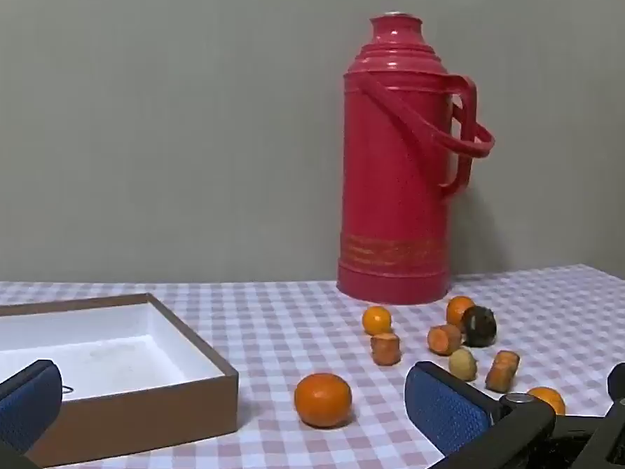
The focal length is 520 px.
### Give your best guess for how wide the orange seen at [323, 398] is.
The true width of the orange seen at [323, 398] is 4.0 centimeters.

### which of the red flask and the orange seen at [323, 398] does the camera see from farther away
Comparing how far the red flask and the orange seen at [323, 398] are from the camera, the farther is the red flask.

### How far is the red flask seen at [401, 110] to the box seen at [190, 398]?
As the crow flies, the red flask seen at [401, 110] to the box seen at [190, 398] is 40.9 centimeters.

